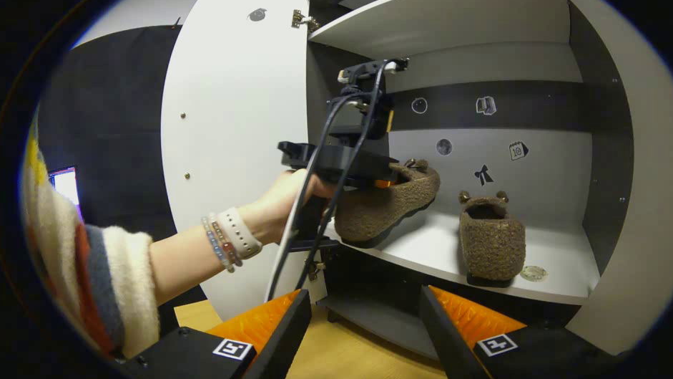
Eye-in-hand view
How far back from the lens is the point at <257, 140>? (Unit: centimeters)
35.7

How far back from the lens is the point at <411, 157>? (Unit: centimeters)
56.1

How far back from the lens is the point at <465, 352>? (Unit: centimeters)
5.8

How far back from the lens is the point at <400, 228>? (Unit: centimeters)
40.1

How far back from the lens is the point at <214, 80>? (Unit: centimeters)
28.9

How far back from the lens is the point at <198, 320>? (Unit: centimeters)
54.0

